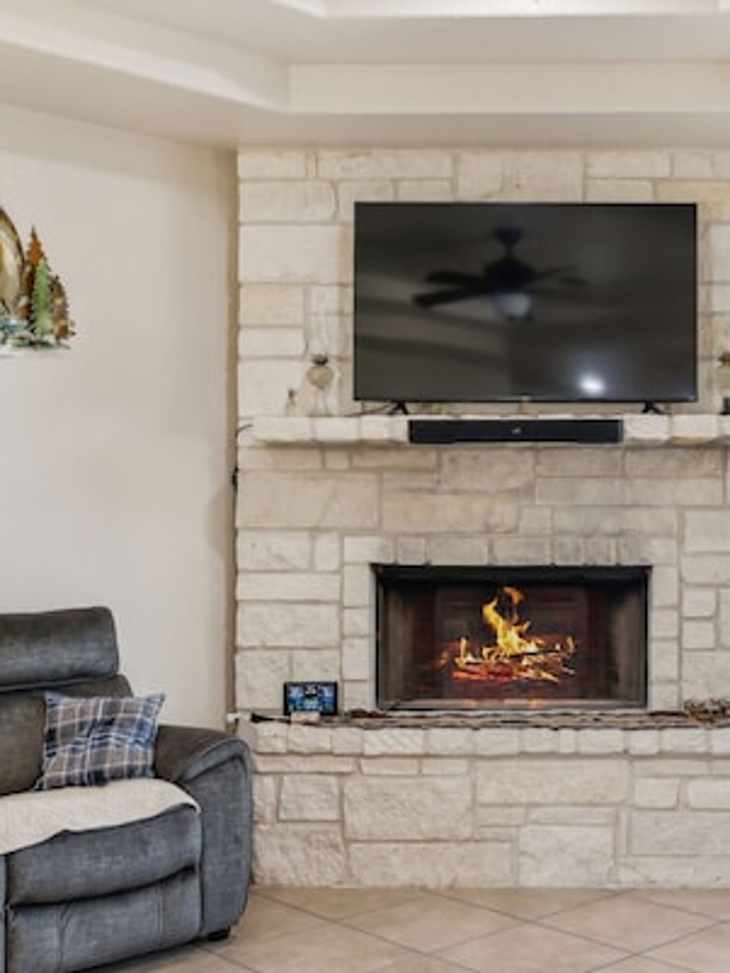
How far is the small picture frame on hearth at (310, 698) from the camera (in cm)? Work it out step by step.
Opposite edges: (282, 698), (339, 698)
Actual size ≈ 21.3 cm
Size in the image = 339 − 282 = 57 px
Focal length ≈ 1310 px
Depth = focal length × actual size ÷ size in the image = 1310 × 21.3 ÷ 57 = 489.5 cm
